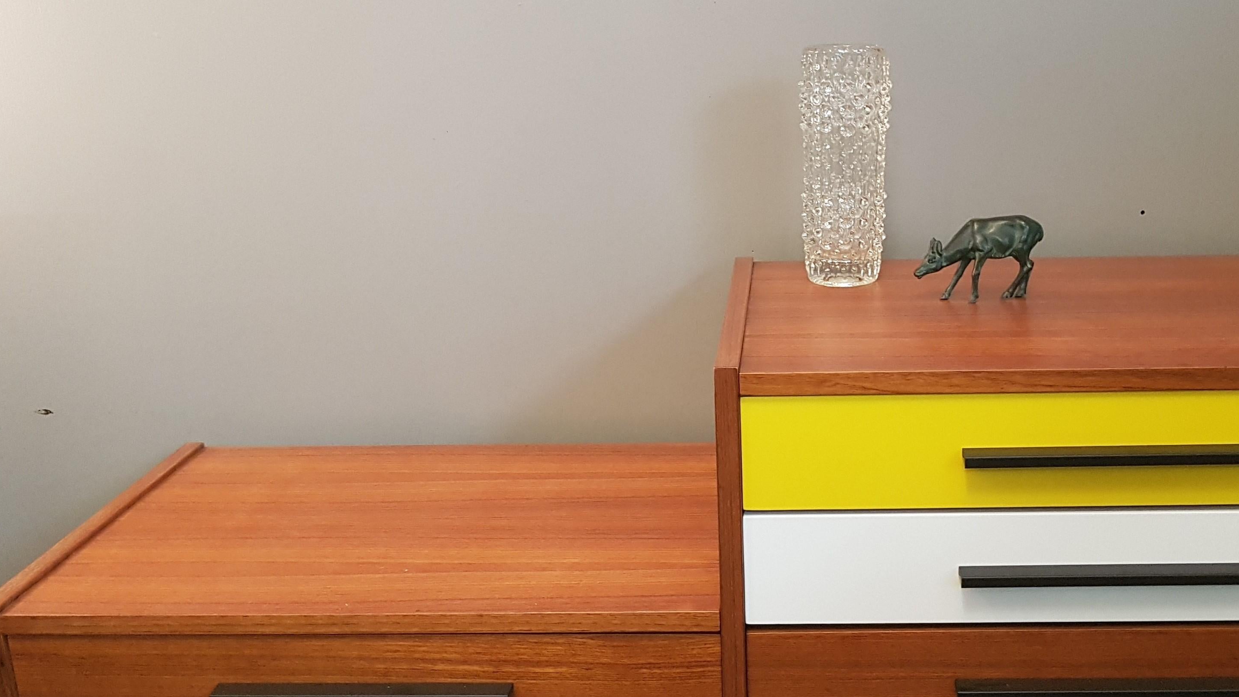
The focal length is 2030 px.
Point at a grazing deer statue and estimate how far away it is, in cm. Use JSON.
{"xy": [984, 249], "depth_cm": 173.2}
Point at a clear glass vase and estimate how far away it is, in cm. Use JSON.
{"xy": [844, 163], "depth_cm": 180.2}
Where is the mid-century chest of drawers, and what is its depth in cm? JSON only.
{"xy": [842, 545], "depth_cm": 160.9}
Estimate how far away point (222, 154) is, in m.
1.947
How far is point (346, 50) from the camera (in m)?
1.907
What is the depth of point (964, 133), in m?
1.923
